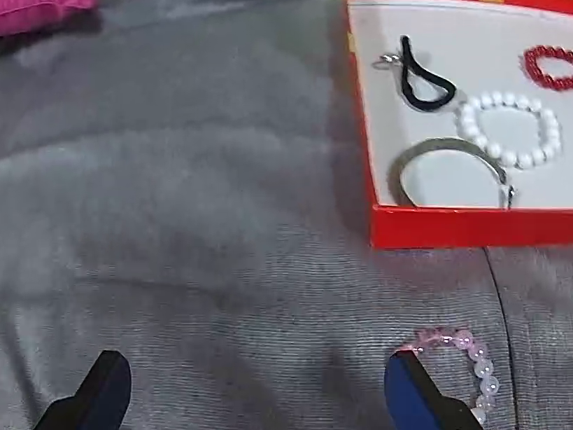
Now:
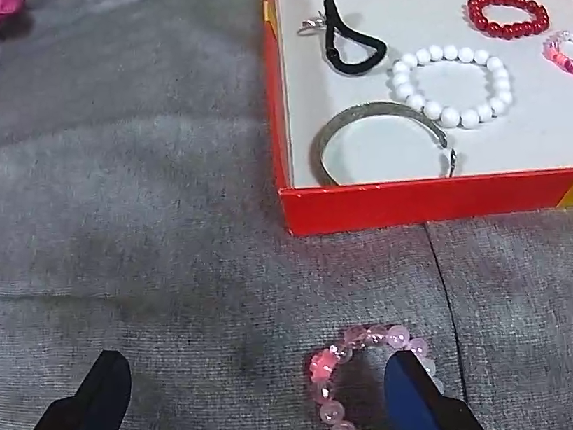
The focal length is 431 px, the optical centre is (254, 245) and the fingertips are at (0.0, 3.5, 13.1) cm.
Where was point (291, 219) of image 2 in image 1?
[377, 232]
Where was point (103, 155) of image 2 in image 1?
[190, 157]
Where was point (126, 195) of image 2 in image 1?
[216, 196]
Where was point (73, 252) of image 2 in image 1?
[163, 243]
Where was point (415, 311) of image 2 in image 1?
[476, 320]
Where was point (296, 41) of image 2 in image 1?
[372, 73]
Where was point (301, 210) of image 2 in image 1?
[386, 225]
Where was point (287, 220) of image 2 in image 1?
[373, 233]
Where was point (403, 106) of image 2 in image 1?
[469, 144]
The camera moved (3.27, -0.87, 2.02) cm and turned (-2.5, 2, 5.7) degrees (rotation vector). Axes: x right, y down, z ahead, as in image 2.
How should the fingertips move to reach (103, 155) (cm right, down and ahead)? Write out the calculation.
Same point in image 1: (190, 157)
Lens distortion: too large to triangulate
Estimated depth ≈ 22.5 cm
Right of the camera ≈ -8.4 cm
Down from the camera ≈ -5.0 cm
Offset = (right, down, depth) − fingertips = (-8.4, -5.0, 22.5) − (0.0, 3.5, 13.1) = (-8.4, -8.5, 9.4) cm
Between the fingers? no
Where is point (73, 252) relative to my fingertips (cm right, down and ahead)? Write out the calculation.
Same point in image 1: (163, 243)
Lens distortion: too large to triangulate
Estimated depth ≈ 19.3 cm
Right of the camera ≈ -8.6 cm
Down from the camera ≈ 0.3 cm
Offset = (right, down, depth) − fingertips = (-8.6, 0.3, 19.3) − (0.0, 3.5, 13.1) = (-8.6, -3.2, 6.2) cm
Between the fingers? no
